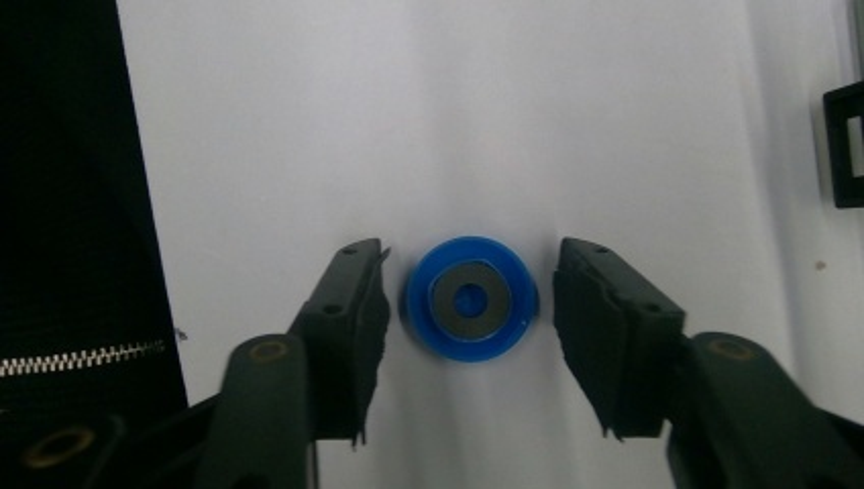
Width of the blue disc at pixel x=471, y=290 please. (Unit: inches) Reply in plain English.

The blue disc at pixel x=471, y=290 measures 1.1 in across.

